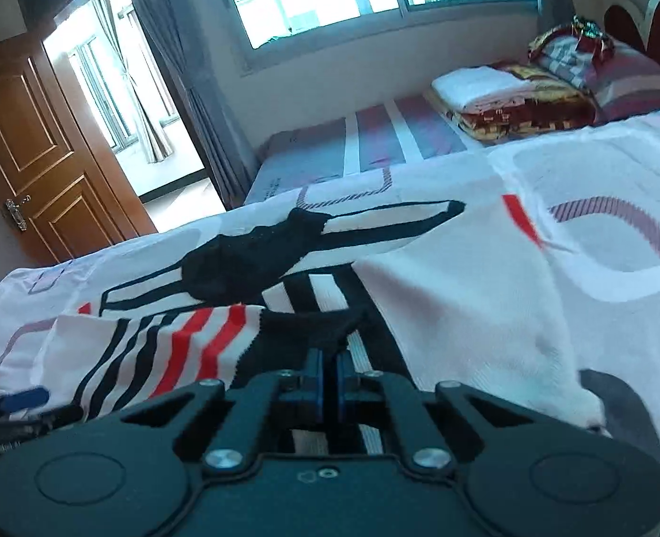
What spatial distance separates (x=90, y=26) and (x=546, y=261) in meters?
3.950

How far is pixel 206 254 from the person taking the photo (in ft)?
1.128

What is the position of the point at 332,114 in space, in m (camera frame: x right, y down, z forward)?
(0.009, -0.765, 1.638)

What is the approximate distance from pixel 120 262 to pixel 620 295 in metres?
0.535

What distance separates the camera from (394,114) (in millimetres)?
1416

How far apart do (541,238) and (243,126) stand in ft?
5.608

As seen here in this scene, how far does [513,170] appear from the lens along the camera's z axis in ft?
0.998

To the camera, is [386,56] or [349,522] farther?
[386,56]

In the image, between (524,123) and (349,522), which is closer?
(349,522)

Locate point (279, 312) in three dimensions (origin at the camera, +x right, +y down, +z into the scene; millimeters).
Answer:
(-35, 30, 237)

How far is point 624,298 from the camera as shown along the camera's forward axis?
0.543ft

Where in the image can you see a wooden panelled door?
[31,147]

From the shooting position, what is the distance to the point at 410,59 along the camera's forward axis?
1.455 meters

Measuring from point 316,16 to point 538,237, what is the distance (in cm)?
175.0

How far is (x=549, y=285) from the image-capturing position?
7.38 inches

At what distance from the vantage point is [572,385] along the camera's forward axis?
0.133 meters

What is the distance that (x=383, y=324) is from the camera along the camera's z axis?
0.689 ft

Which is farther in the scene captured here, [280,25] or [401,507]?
[280,25]
